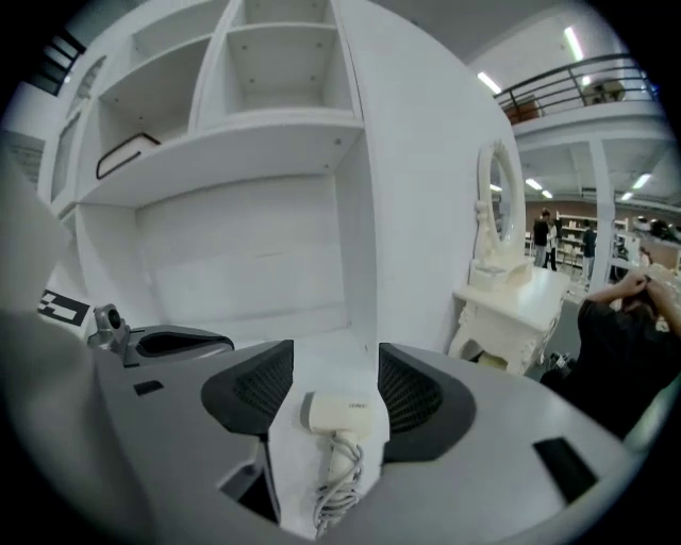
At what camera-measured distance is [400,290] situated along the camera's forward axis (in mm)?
604

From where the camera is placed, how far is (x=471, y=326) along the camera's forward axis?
623 mm

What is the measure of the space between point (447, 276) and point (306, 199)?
0.674 meters

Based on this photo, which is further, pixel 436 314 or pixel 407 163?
pixel 436 314

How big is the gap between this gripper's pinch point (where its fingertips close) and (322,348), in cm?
40.1

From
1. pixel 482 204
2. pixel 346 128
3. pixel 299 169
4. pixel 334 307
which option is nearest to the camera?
pixel 346 128

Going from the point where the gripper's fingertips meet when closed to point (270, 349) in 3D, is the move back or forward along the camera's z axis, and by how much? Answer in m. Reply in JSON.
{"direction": "back", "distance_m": 0.037}

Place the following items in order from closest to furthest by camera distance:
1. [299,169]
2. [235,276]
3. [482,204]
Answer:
[299,169] → [235,276] → [482,204]

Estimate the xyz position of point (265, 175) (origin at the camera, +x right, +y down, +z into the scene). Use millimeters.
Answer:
(-212, -267, 392)

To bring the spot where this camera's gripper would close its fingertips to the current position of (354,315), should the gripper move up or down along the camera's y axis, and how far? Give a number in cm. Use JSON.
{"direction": "down", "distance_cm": 8.0}

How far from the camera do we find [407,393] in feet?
0.201

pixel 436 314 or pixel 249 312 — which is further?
pixel 436 314

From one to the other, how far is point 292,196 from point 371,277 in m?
0.337

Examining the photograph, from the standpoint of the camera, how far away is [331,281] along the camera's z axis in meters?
0.520

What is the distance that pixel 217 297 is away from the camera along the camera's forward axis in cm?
44.1

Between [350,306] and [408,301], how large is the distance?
0.290m

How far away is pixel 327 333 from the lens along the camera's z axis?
0.526 meters

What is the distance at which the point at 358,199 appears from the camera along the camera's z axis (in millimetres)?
315

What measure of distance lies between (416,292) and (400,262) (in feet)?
0.531

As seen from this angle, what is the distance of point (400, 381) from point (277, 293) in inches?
18.81

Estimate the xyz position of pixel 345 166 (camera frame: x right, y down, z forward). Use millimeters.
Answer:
(11, -247, 347)

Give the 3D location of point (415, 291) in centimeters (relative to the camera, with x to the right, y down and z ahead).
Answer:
(31.0, 8.9, 62.6)

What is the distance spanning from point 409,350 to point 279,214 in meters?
0.475

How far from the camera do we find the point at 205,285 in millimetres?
426

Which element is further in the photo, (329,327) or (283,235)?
(329,327)

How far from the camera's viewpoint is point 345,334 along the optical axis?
1.669 ft

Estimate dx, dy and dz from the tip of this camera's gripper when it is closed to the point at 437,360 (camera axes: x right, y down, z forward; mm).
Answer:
(50, -13, -47)
